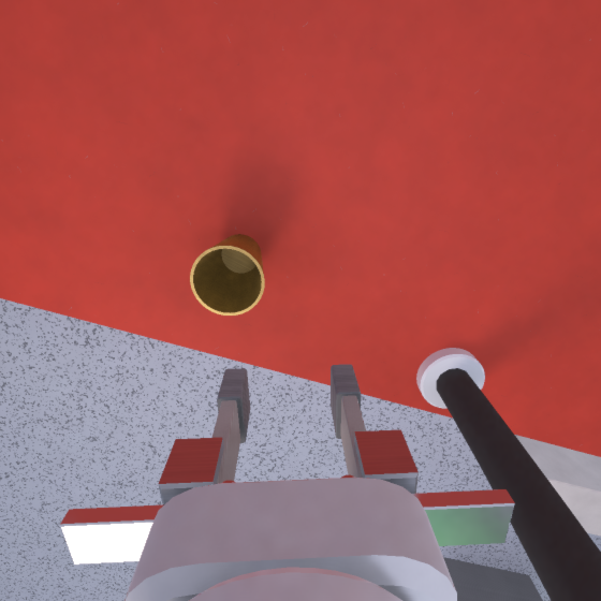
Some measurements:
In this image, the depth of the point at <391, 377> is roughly 21.5 inches.
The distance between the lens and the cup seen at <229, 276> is 18.2 inches.
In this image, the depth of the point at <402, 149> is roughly 17.0 inches.
